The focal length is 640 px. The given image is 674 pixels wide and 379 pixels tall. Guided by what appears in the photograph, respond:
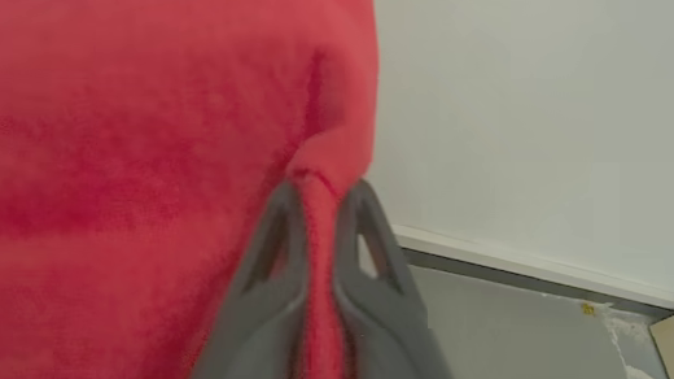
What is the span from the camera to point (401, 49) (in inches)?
19.09

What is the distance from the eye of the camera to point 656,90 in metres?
0.53

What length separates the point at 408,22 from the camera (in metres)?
0.47

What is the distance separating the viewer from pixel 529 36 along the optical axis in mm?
484
